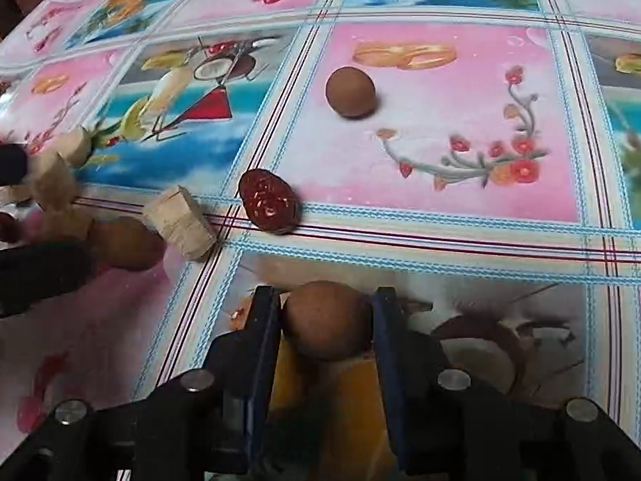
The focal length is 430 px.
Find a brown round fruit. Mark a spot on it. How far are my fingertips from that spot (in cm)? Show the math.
Where the fingertips would meet: pixel (328, 306), depth ≈ 12.9 cm
Brown round fruit: pixel (351, 92), depth ≈ 17.7 cm
Forward = object depth - fingertip depth = 17.7 - 12.9 = 4.8 cm
Right of the fingertips ≈ 1.0 cm
Down from the fingertips ≈ -7.6 cm
Straight-line distance = sqrt(forward^2 + right^2 + down^2) = sqrt(4.8^2 + 1.0^2 + (-7.6)^2) = 9.0 cm
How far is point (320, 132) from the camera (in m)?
0.19
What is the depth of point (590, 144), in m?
0.15
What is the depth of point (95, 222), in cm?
18.1
